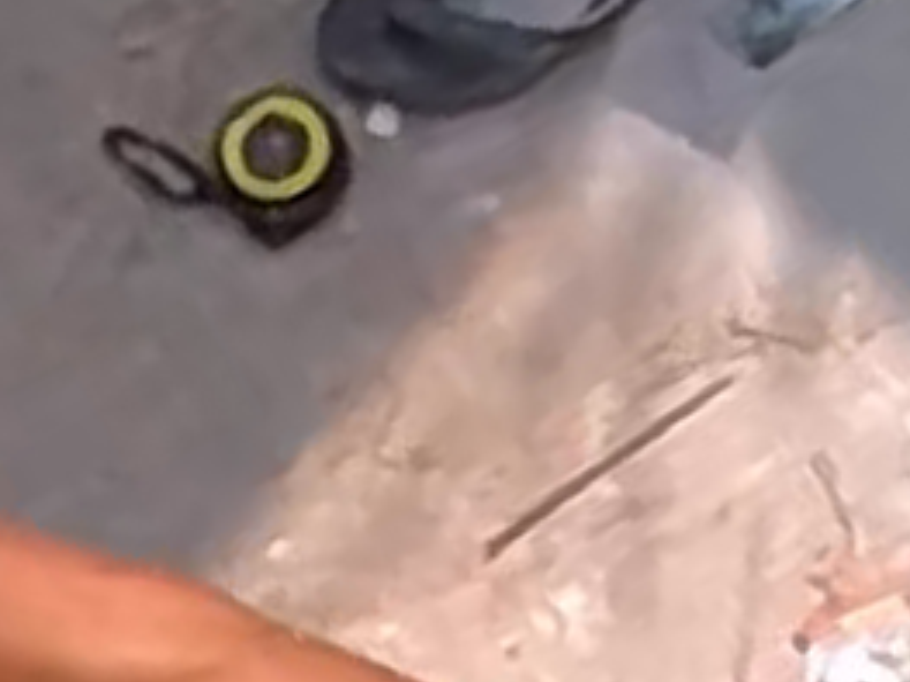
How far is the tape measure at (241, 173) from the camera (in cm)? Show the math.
Endpoints: (117, 170), (337, 115)
Physical span ≈ 12.0 cm
Span in the image = √((337 − 117)² + (170 − 115)²) = 227 px
Focal length ≈ 2610 px
Depth = focal length × physical span / span in the image = 2610 × 12.0 / 227 = 138.0 cm
